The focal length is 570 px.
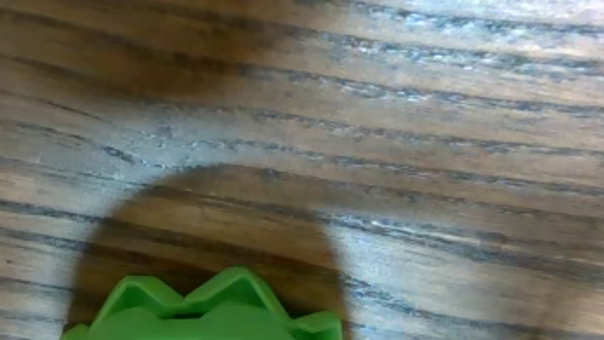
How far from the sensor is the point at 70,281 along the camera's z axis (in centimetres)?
8.2

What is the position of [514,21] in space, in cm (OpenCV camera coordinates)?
(2.4, -1.7, 6.7)

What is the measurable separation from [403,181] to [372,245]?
1.1 cm

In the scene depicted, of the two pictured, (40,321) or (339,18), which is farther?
(40,321)

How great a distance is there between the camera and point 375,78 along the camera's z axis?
0.069 m

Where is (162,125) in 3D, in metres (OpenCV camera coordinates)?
(-0.018, -0.006, 0.070)

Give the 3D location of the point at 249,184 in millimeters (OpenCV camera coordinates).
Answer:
(-7, 2, 75)

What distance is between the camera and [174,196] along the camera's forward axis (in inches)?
2.98

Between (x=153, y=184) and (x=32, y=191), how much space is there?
1.7 cm

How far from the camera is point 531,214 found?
80mm

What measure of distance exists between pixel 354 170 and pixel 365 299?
23mm

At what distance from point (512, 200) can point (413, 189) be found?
14 millimetres

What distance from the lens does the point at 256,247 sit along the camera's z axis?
8.1 centimetres

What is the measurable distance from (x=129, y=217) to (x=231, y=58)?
27 millimetres

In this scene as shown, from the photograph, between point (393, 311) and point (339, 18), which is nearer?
point (339, 18)

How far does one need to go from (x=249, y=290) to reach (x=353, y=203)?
19 mm

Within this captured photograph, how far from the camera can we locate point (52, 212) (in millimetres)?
76

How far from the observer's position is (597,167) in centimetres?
7.7

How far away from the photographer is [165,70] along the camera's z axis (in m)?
0.067

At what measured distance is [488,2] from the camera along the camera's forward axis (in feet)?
0.215

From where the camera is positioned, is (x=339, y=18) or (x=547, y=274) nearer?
(x=339, y=18)
